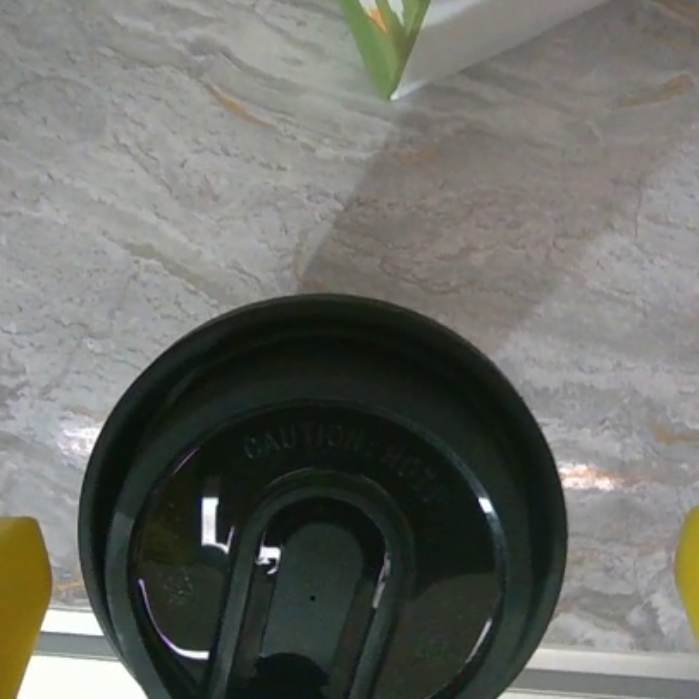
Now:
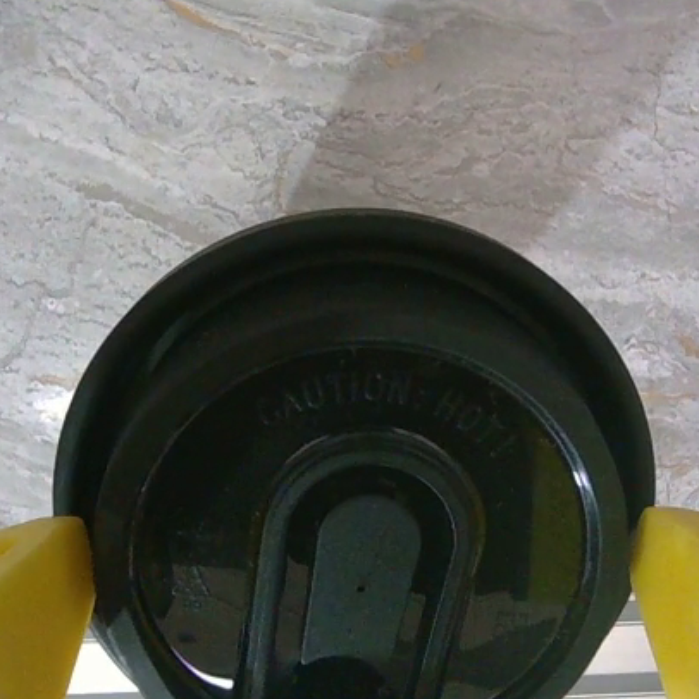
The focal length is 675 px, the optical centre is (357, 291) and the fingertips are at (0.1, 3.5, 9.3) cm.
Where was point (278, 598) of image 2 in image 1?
[247, 598]
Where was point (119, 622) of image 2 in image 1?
[119, 605]
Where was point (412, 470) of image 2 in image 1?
[360, 506]
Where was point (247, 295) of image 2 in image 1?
[250, 357]
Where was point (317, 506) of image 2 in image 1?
[283, 527]
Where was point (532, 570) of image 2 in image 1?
[454, 600]
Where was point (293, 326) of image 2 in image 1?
[280, 384]
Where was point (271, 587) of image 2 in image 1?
[242, 589]
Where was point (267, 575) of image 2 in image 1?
[240, 579]
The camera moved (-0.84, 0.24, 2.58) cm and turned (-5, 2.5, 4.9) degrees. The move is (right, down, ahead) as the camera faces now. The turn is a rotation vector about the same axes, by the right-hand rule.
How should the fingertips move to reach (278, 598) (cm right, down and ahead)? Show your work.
Same point in image 1: (247, 598)
Lens distortion: small
Corrected for the turn = (247, 598) rotated by (5, -2.5, -4.9) degrees = (245, 541)
Disparity in y = 541 - 598 = -57 px
Pixels from centre = 541 - 291 = 250 px
Depth = (focal length * move down - pixels from centre * move ahead) / disparity = (675 * 0.24 - 250 * 2.58) / (-57) = (162 - 645) / (-57) = -483 / (-57) = 8.5 cm
Right of the camera = (x - centre x) * depth / focal length = (278 - 357) * 8.5 / 675 = -1.0 cm
Down from the camera = (y - centre y) * depth / focal length = (598 - 291) * 8.5 / 675 = 3.9 cm
From the fingertips = (right, down, depth) - fingertips = (-1.0, 3.9, 8.5) - (0.1, 3.5, 9.3) = (-1.1, 0.4, -0.8) cm
Would closing now pinch that exact spot? yes
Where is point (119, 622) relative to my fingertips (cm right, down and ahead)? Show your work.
Same point in image 1: (119, 605)
Lens distortion: small
Corrected for the turn = (119, 605) rotated by (5, -2.5, -4.9) degrees = (120, 560)
Disparity in y = 560 - 622 = -62 px
Pixels from centre = 560 - 291 = 269 px
Depth = (focal length * move down - pixels from centre * move ahead) / disparity = (675 * 0.24 - 269 * 2.58) / (-62) = (162 - 694.02) / (-62) = -532.02 / (-62) = 8.6 cm
Right of the camera = (x - centre x) * depth / focal length = (119 - 357) * 8.6 / 675 = -3.0 cm
Down from the camera = (y - centre y) * depth / focal length = (622 - 291) * 8.6 / 675 = 4.2 cm
From the fingertips = (right, down, depth) - fingertips = (-3.0, 4.2, 8.6) - (0.1, 3.5, 9.3) = (-3.1, 0.7, -0.7) cm
Would closing now pinch that exact spot? maybe
